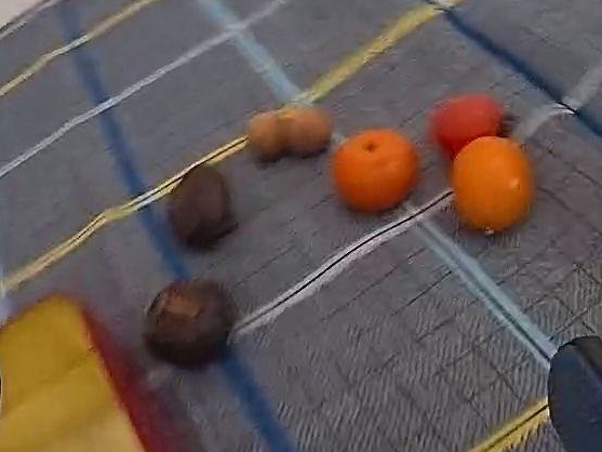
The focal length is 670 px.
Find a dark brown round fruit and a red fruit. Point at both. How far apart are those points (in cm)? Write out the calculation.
Dark brown round fruit: at (190, 321), depth ~ 27.1 cm
Red fruit: at (460, 121), depth ~ 29.4 cm
Gap in the image plane ~ 14.6 cm
Depth gap = 29.4 - 27.1 = 2.3 cm
Total distance = sqrt(gap in the image plane**2 + depth gap**2) = sqrt(14.6**2 + 2.3**2) = 14.8 cm
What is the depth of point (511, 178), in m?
0.260
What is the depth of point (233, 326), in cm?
29.0
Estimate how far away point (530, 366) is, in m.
0.232
